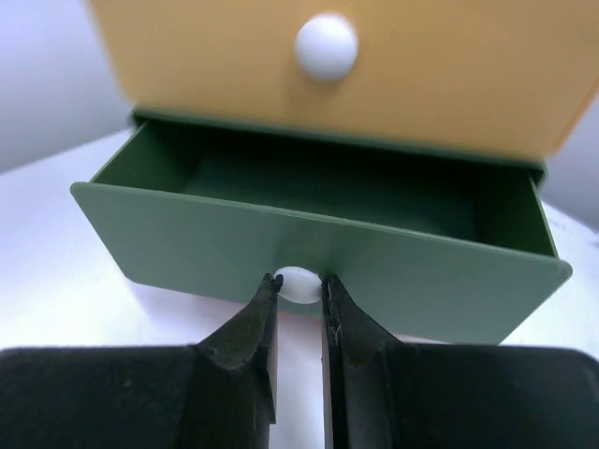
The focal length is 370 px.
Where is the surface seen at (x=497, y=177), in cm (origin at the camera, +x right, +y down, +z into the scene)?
(9.9, -2.5, 18.6)

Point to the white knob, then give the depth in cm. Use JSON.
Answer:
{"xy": [298, 284], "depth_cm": 13.6}

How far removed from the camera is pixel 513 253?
0.114 meters

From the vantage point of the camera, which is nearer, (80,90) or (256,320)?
(256,320)

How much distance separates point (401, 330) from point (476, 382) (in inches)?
5.14

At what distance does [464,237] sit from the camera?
19.4 cm

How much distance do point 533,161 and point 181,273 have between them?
15.4cm

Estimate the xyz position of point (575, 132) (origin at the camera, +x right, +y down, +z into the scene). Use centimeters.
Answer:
(25.9, -9.1, 34.8)

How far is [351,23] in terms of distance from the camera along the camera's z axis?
0.393 ft

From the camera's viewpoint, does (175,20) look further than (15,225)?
No

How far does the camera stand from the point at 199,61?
0.140 meters

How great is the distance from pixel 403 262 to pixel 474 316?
1.60 inches

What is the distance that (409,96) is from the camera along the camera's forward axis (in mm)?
134

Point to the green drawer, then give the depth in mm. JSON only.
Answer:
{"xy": [234, 234], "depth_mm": 135}

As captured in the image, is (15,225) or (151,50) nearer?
(151,50)

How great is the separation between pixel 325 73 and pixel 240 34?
0.110ft

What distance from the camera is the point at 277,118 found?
151 mm

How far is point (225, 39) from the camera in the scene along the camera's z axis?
132mm

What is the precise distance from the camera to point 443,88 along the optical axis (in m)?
0.130
